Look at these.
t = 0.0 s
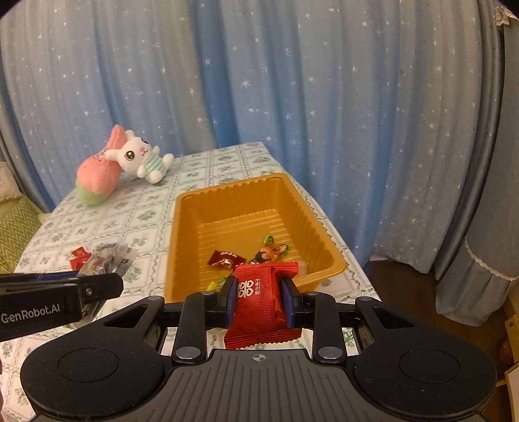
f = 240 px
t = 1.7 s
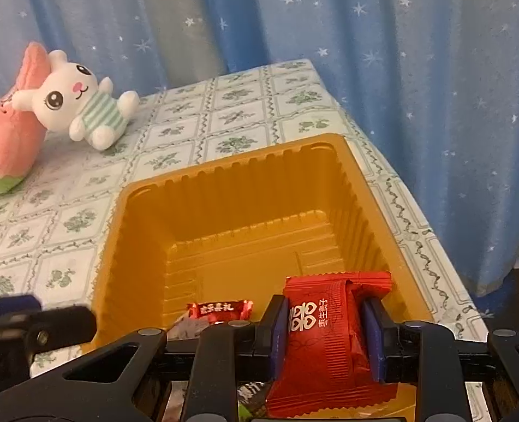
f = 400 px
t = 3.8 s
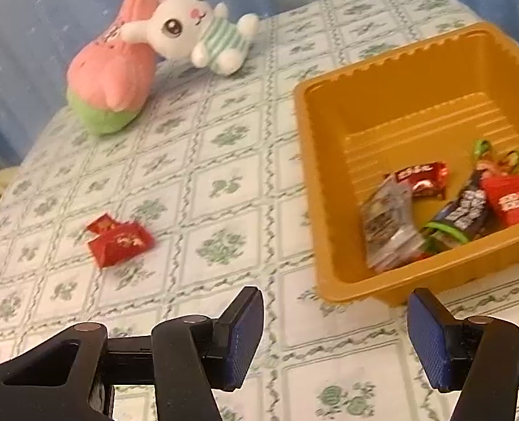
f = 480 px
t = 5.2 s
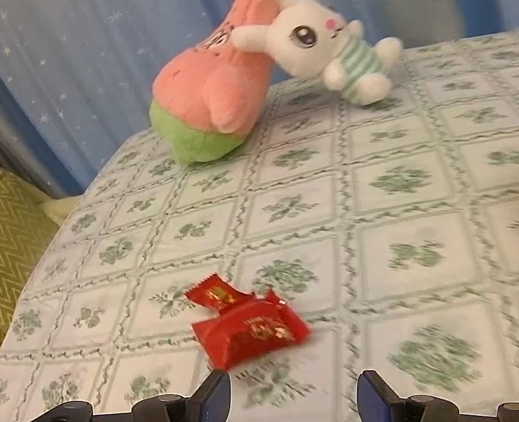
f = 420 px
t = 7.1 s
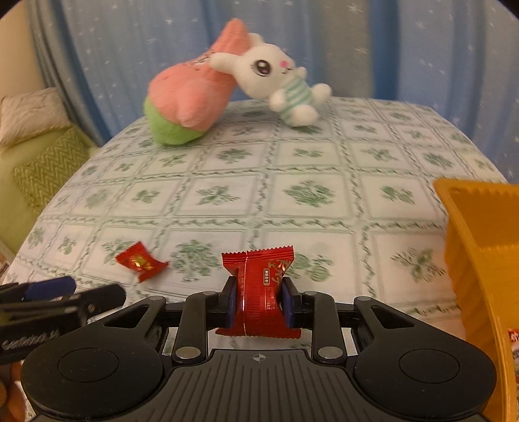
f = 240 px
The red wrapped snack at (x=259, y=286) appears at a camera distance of 12.6 cm.
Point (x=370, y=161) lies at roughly 27.8 cm from the camera.
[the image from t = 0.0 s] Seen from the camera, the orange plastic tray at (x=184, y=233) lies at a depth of 37.9 cm.
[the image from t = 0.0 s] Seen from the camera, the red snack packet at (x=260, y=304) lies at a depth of 11.9 cm.
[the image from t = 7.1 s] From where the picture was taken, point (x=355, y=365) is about 5.0 cm away.
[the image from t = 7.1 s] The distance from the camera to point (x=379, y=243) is 19.4 cm.
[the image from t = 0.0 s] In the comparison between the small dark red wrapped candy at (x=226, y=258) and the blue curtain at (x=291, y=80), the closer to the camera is the small dark red wrapped candy.
